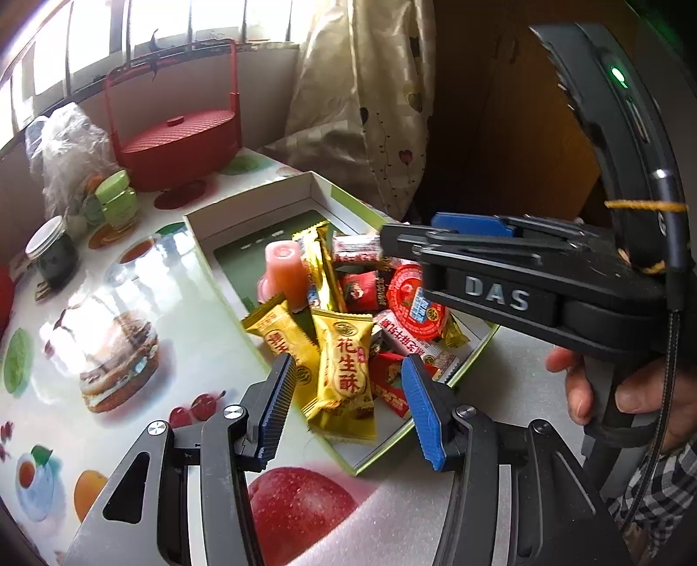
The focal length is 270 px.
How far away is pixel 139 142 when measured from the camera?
0.894ft

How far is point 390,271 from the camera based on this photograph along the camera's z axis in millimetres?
190

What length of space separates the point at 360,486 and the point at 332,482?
1.7 centimetres

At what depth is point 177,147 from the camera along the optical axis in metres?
0.278

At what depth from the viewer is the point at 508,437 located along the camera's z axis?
6.3 centimetres

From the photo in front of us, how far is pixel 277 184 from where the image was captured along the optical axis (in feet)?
0.841

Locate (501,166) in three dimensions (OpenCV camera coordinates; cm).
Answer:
(48.4, -39.6, 66.7)

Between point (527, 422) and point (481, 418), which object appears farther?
point (527, 422)

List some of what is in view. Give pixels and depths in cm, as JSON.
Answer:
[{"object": "yellow candy bar", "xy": [344, 374], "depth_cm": 13.0}, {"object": "box", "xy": [243, 204], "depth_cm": 24.2}]

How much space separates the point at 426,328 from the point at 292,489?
12.7 cm

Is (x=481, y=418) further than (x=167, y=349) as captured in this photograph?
No

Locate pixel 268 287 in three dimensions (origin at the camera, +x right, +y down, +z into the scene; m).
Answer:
(-0.056, -0.004, 0.188)

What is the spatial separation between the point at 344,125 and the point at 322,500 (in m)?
0.661

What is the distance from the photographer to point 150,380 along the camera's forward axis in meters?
0.147

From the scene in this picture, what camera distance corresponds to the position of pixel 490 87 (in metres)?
0.518

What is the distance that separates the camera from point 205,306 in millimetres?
193

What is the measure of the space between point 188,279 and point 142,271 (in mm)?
62

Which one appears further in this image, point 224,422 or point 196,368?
point 196,368
